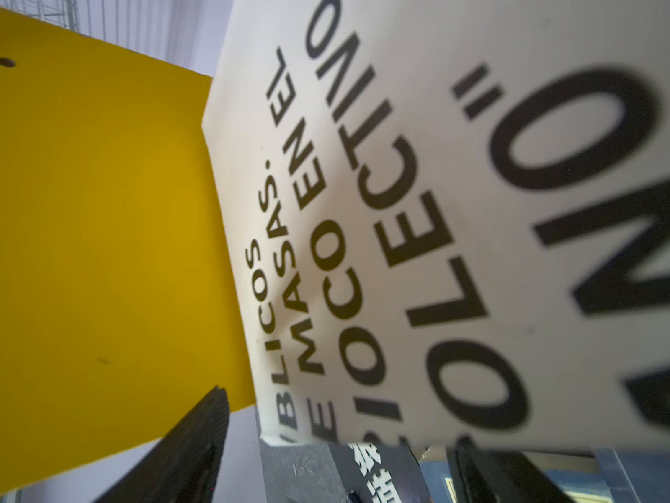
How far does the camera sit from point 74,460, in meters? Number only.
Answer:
0.09
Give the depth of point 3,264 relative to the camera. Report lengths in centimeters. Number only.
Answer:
10
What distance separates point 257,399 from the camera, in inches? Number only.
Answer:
5
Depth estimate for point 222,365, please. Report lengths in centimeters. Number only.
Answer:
13
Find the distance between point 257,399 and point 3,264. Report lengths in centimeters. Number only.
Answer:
10
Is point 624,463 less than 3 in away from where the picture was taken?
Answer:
no
